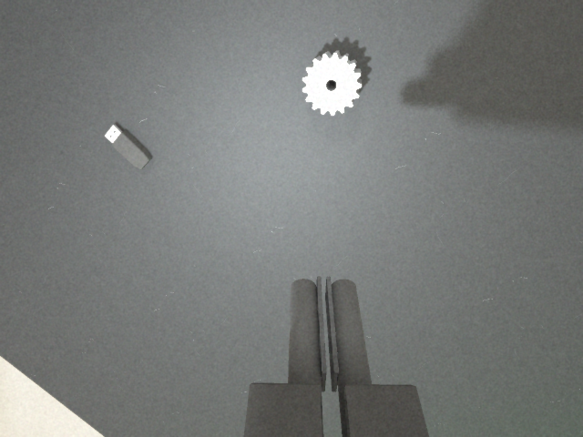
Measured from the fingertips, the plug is 9 inches away.
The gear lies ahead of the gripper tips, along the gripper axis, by 6 inches.
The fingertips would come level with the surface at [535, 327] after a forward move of 4 inches.
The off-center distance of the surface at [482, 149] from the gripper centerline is 5 inches right.
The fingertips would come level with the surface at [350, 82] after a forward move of 6 inches.
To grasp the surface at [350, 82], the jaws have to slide right.
